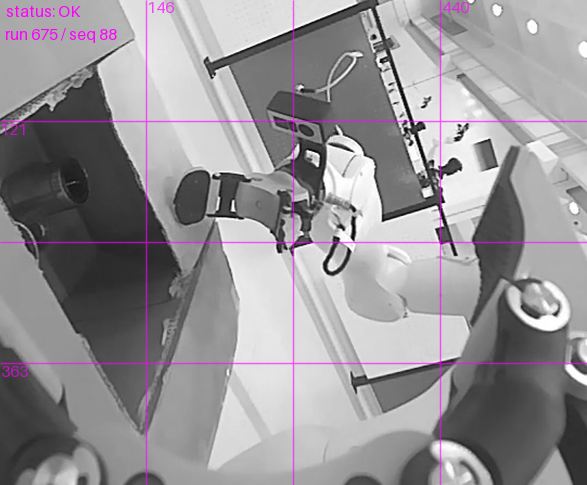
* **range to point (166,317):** 478 mm.
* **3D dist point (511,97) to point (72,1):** 7913 mm.
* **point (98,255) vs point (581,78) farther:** Point (581,78).
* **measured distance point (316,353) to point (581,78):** 5326 mm.
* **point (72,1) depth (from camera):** 398 mm.
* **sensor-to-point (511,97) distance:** 7340 mm.
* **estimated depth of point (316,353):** 3997 mm.
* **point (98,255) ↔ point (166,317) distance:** 204 mm.
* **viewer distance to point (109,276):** 579 mm.
